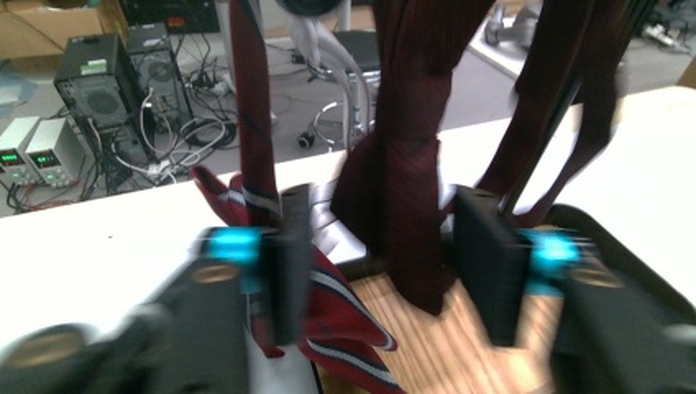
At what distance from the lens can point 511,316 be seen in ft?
0.258

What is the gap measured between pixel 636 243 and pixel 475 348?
0.162 m

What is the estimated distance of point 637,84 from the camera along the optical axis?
6.262 feet

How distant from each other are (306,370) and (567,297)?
15.5 centimetres

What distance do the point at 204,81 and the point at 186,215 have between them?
169.7 cm

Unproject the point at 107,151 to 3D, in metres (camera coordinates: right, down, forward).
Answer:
(-0.822, -0.154, 1.208)

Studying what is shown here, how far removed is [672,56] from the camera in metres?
2.199

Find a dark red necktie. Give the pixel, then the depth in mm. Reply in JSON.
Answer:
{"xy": [411, 164], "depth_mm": 91}

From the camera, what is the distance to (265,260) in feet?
0.250

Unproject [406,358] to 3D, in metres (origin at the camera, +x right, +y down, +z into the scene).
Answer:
(0.030, 0.084, 0.185)

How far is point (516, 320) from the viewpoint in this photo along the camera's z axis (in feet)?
0.259

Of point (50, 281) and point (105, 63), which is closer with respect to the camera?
point (50, 281)

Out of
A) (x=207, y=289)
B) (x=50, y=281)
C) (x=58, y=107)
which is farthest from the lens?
(x=58, y=107)

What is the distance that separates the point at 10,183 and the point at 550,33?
163.5 centimetres

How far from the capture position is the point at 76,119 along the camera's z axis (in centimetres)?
114.3

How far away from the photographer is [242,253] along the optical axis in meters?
0.076

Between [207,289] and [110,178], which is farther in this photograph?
[110,178]

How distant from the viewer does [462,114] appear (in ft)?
5.407
